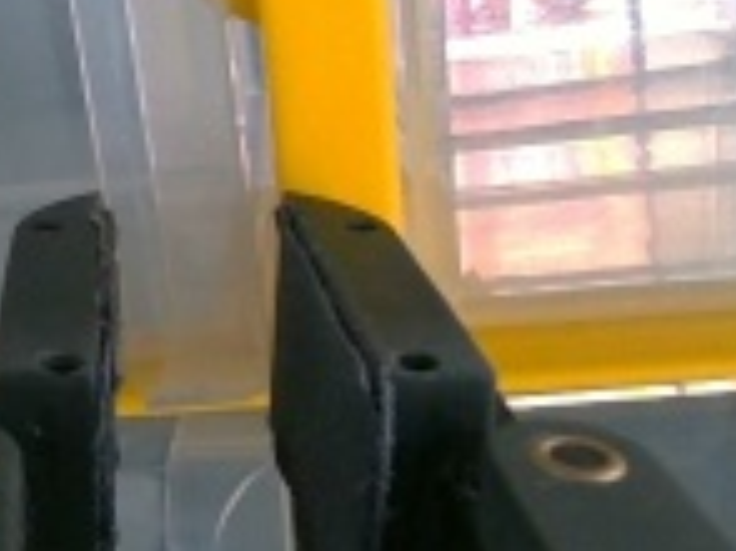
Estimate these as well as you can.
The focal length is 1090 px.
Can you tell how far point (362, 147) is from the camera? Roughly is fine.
9 centimeters, roughly.
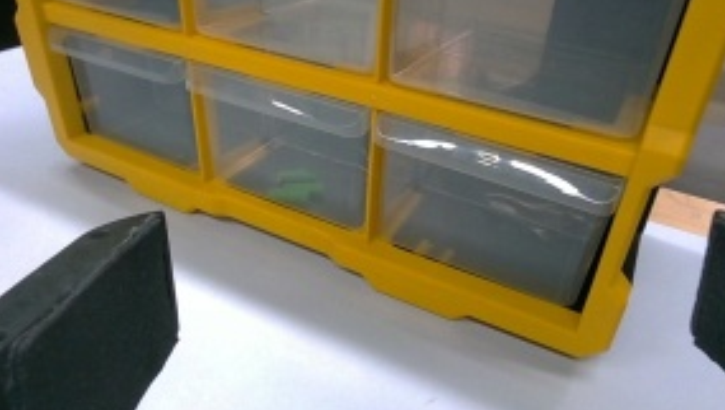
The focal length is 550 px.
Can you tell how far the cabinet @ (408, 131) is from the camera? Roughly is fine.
26 centimeters, roughly.
